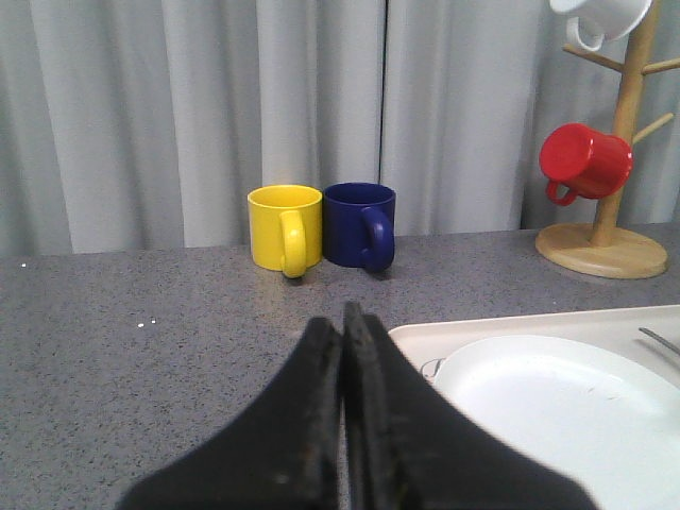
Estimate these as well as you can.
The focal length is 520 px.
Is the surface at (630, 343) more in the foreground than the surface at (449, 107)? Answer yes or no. Yes.
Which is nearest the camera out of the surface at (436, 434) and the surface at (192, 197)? The surface at (436, 434).
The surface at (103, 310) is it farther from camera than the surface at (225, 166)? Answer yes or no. No.
